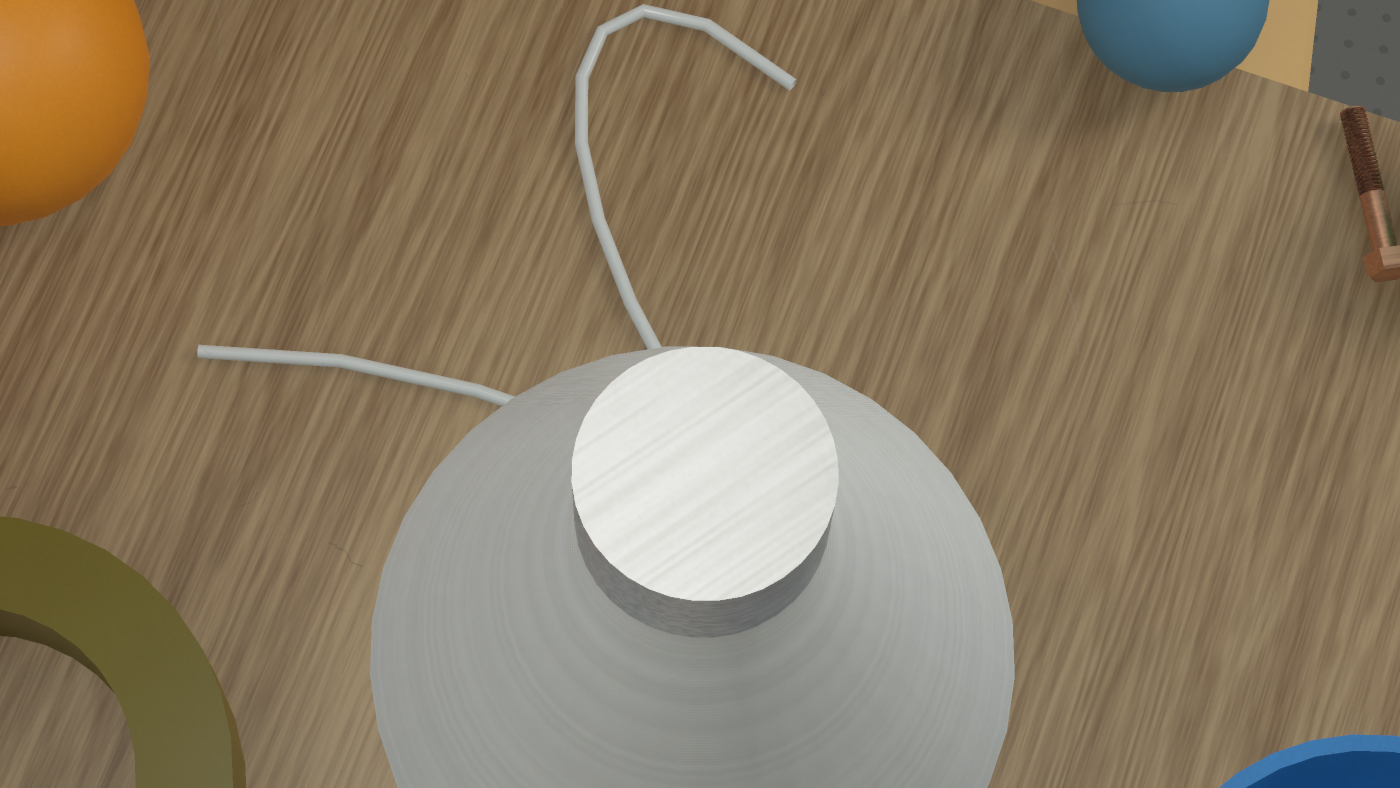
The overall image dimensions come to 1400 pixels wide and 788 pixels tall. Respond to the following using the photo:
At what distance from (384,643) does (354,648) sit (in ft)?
0.806

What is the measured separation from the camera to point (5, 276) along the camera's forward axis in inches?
26.80

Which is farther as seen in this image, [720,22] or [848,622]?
[720,22]

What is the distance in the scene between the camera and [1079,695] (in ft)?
2.145

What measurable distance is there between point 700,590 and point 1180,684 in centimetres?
33.6

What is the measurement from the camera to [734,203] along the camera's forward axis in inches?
27.17

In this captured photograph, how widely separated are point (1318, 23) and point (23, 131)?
3.209ft

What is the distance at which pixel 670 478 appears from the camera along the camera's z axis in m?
0.342

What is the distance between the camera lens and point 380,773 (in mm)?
645

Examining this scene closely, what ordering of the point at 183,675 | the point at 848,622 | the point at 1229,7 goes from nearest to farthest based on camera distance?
the point at 848,622 → the point at 183,675 → the point at 1229,7

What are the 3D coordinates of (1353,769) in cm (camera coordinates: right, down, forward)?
(11.9, 6.8, 55.6)

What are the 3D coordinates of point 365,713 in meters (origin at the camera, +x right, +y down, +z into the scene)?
(-0.071, 0.068, 0.650)

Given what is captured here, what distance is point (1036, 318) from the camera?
0.682 m

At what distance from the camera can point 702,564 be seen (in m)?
0.339

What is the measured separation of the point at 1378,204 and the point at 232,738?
0.915 ft

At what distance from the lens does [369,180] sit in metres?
0.690

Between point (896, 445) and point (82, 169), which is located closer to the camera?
point (896, 445)
